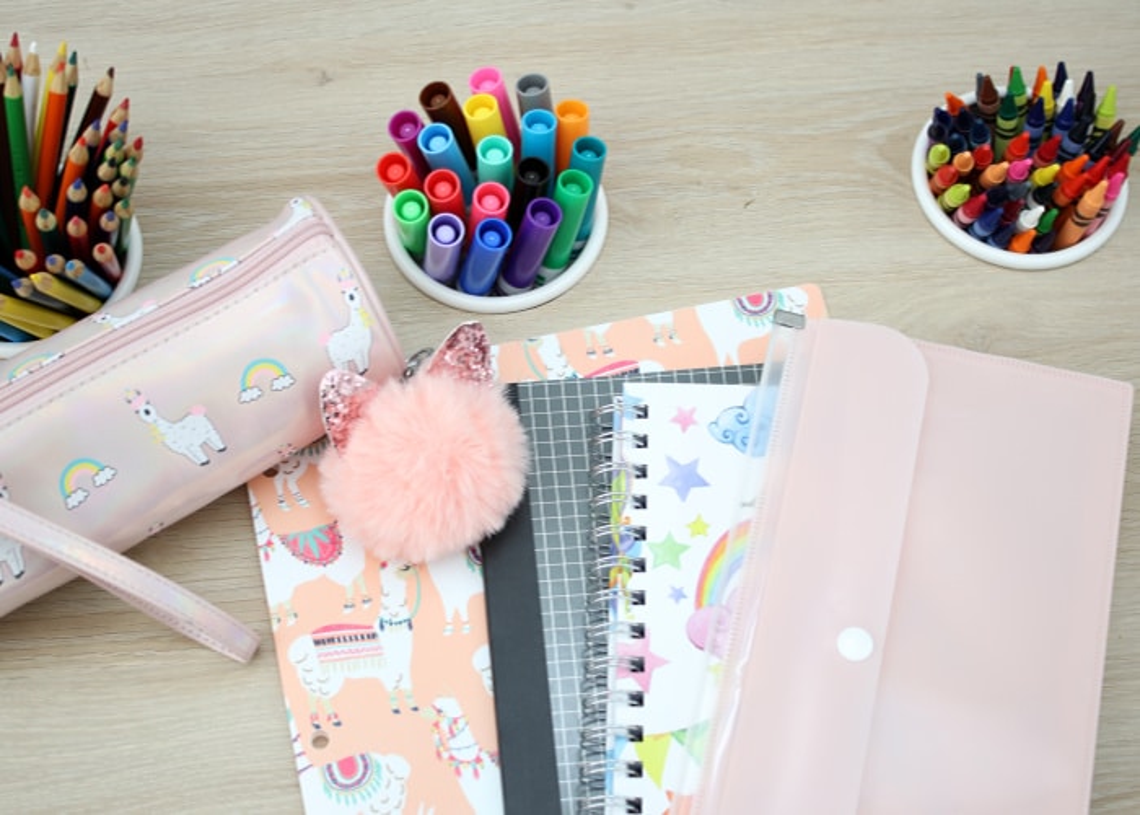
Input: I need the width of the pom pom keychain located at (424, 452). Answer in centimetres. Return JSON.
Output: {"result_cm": 9.0}
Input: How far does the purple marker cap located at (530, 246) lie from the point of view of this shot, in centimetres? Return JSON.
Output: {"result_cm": 70.7}
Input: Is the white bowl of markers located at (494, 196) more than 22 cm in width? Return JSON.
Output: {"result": false}
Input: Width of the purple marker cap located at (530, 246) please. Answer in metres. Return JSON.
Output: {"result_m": 0.014}
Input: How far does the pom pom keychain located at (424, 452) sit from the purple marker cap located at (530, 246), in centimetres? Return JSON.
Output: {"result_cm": 10.4}
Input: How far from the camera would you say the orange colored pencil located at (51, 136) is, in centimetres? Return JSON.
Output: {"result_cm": 66.4}
